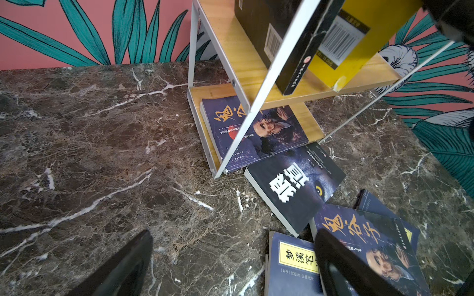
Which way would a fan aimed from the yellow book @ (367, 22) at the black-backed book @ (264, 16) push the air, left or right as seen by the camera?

left

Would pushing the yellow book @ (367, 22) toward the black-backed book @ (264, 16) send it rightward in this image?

no

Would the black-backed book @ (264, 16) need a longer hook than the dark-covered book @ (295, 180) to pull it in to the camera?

no

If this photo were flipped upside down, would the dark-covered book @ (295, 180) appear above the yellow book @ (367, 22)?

yes

